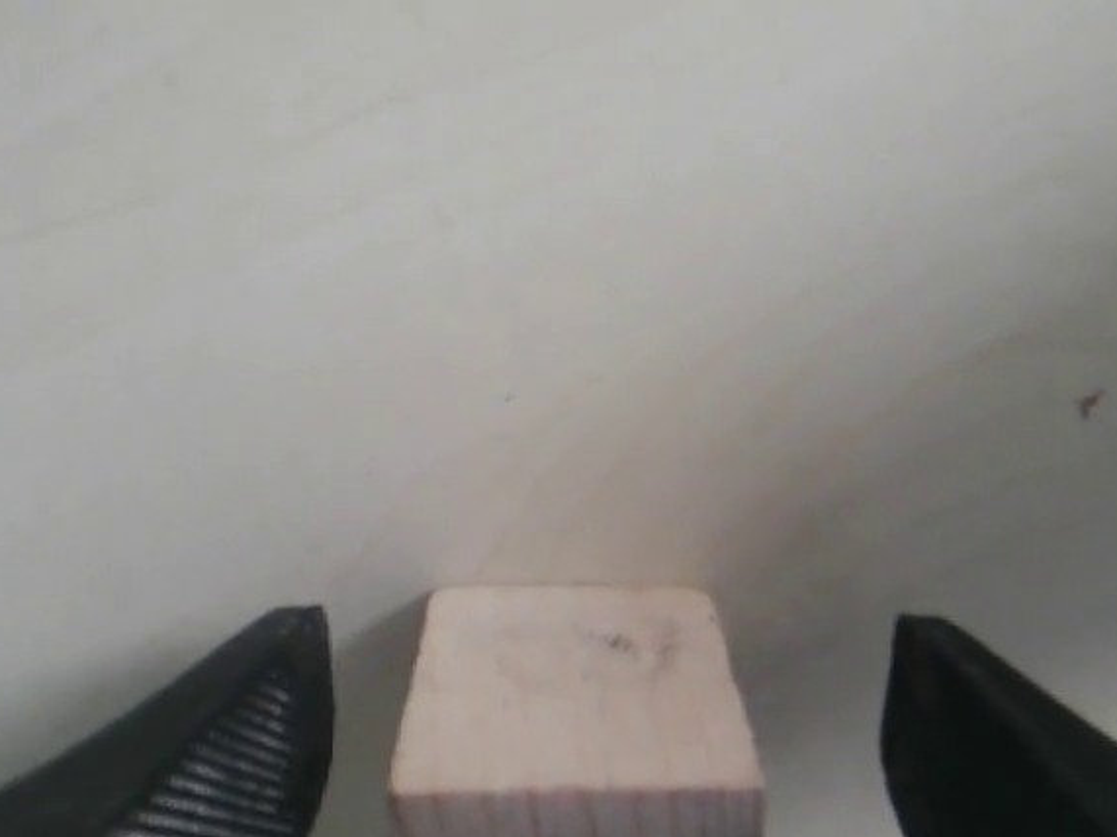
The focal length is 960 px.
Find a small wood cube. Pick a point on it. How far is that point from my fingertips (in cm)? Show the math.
Where the fingertips would meet: pixel (623, 682), depth ≈ 12.0 cm
Small wood cube: pixel (578, 783), depth ≈ 9.9 cm
Ahead = object depth - fingertip depth = 9.9 - 12.0 = -2.1 cm
Right of the fingertips ≈ -0.5 cm
Down from the fingertips ≈ 0.5 cm
Total distance = sqrt(ahead^2 + right^2 + down^2) = sqrt((-2.1)^2 + (-0.5)^2 + 0.5^2) = 2.2 cm
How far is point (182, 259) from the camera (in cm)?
11.8
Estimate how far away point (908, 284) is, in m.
0.124
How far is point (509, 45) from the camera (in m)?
0.112
